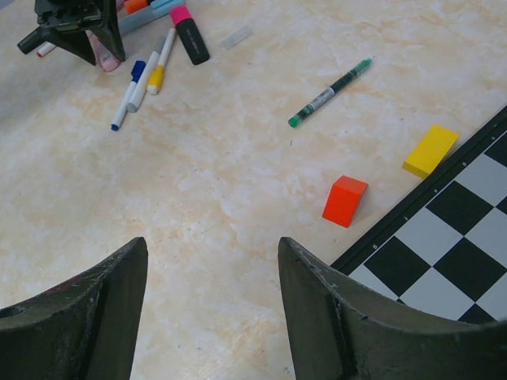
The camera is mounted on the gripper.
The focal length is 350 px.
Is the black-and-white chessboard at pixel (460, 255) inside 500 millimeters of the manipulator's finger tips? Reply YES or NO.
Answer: YES
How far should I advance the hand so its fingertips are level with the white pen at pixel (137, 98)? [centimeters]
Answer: 29.7 centimeters
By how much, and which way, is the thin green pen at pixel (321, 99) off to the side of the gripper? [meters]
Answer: Right 0.111 meters
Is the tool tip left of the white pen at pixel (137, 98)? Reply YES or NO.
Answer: NO
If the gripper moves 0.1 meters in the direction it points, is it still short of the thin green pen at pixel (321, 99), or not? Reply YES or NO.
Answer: YES
